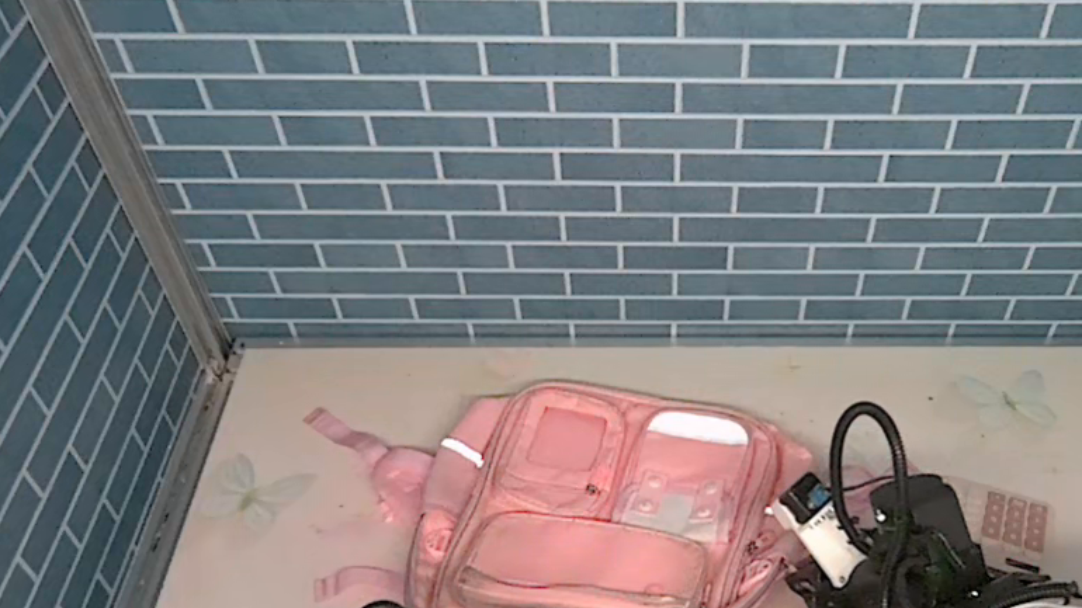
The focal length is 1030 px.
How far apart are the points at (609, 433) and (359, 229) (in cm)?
36.0
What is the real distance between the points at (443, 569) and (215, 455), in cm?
34.7
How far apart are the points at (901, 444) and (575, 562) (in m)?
0.351
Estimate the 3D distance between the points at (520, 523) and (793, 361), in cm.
40.9
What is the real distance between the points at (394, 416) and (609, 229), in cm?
31.6
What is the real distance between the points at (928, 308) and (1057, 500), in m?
0.280
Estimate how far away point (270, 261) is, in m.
1.176
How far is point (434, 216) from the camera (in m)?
1.130
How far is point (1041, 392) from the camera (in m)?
1.207
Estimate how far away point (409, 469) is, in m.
1.076
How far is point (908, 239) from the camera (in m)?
1.154
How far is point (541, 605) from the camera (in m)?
0.893
